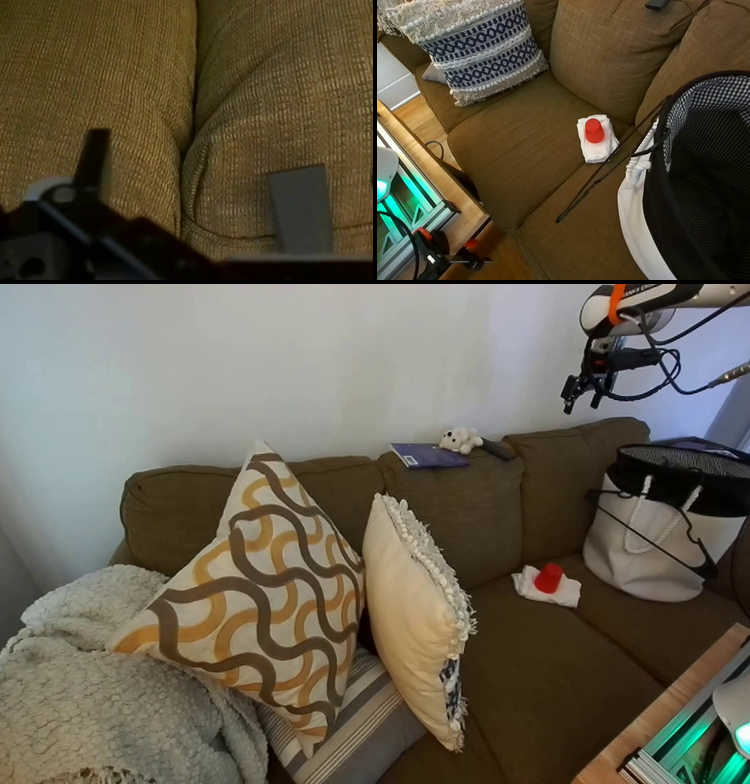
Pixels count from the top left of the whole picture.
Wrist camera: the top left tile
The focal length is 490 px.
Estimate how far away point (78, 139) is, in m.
0.446
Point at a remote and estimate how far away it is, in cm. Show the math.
Location: (301, 210)
Edges: (270, 216), (330, 209)
Apparent span = √((330 - 270)² + (216 - 209)²) = 60 px
Physical span ≈ 5.0 cm
Distance = focal length · physical span / apparent span = 490 · 5.0 / 60 = 40.8 cm
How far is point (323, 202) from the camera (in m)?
0.408
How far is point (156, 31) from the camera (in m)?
0.529
